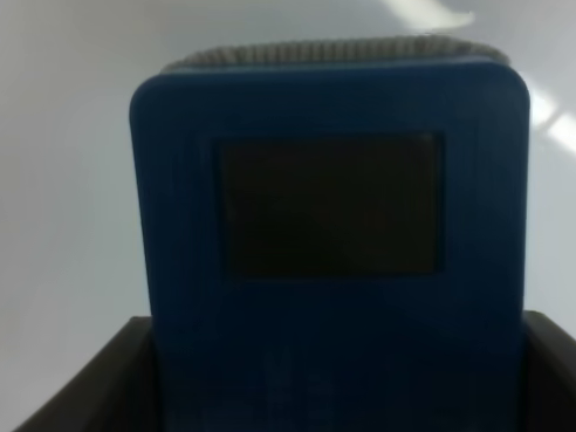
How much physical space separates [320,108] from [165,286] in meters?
0.03

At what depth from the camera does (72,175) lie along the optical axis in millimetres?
188

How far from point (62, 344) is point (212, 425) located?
0.340ft

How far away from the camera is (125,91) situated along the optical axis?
183 millimetres

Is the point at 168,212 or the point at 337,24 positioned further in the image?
the point at 337,24

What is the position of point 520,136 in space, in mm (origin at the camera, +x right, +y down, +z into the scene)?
(31, -11, 93)

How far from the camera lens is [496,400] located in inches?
3.95

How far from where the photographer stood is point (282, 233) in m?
0.10

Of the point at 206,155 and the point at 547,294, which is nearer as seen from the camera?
the point at 206,155

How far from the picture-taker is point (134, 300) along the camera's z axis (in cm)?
19.1

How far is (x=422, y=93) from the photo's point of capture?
93mm

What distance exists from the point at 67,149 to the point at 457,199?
123 millimetres

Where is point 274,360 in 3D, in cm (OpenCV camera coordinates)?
(-0.2, 2.0, 10.1)

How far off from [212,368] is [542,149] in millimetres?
110

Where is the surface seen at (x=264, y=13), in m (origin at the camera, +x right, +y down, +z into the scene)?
(-0.006, -0.050, 0.176)

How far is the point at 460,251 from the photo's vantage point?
0.10 m

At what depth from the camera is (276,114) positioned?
9.4cm

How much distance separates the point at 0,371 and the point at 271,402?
0.401 feet

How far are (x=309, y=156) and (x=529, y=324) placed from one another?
0.139ft

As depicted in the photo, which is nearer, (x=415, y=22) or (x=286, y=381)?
(x=286, y=381)

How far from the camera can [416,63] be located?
0.09 m
